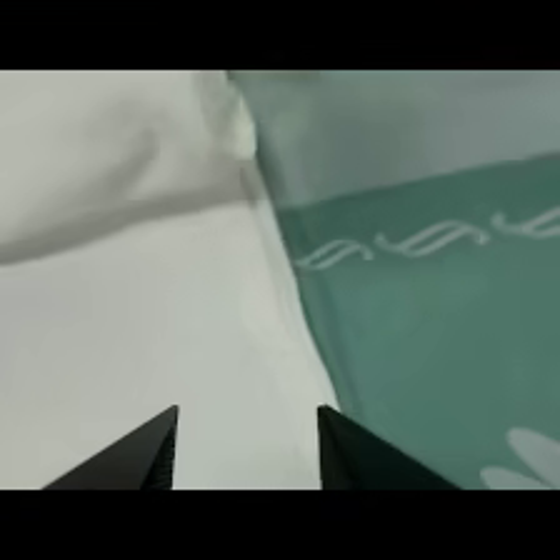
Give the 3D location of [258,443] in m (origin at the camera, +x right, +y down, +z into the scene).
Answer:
(0.007, 0.058, 0.250)

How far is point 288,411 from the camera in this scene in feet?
0.762

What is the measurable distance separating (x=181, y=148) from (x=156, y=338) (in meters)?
0.089

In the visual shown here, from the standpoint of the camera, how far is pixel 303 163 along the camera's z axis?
18.3 centimetres

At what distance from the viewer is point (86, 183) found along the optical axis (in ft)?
0.782

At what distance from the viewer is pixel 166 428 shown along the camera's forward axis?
0.171 m

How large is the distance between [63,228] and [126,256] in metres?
0.037

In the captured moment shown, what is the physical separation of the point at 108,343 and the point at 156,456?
12.7 centimetres

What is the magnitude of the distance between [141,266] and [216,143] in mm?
68

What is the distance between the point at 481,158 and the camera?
156 mm

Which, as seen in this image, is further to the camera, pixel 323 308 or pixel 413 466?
pixel 323 308

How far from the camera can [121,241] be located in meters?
0.242

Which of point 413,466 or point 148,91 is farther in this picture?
point 148,91

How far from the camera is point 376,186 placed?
0.174 metres

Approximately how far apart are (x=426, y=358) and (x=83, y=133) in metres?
0.155

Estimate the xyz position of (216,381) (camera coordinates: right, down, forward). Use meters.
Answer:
(-0.012, 0.030, 0.248)

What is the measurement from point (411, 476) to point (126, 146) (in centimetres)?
15.6

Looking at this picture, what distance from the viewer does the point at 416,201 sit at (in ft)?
0.556

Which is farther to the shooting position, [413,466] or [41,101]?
[41,101]

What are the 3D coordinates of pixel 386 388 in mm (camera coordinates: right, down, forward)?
(51, 27, 202)

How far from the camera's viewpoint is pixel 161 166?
0.702 feet
